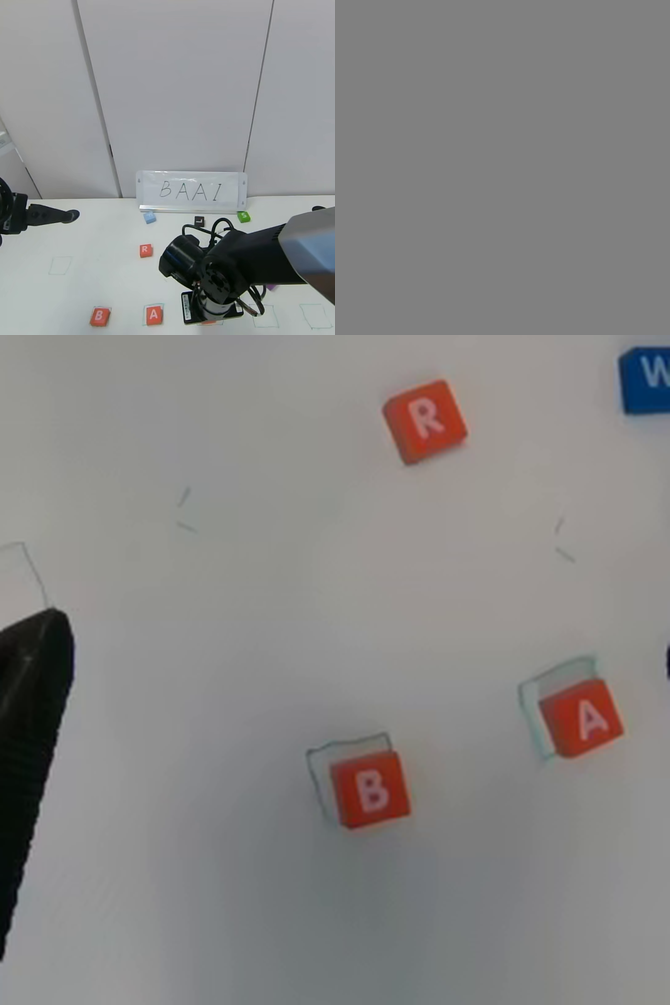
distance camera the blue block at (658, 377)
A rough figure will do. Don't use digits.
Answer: forty centimetres
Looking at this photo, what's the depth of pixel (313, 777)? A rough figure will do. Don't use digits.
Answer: thirty-seven centimetres
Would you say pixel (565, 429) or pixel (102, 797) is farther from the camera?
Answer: pixel (565, 429)
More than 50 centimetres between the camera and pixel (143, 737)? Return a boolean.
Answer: false
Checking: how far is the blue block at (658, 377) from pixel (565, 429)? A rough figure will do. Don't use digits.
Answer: five centimetres
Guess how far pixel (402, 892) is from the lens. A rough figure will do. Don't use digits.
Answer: thirty-seven centimetres
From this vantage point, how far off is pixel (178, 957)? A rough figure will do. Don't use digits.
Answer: thirty-five centimetres
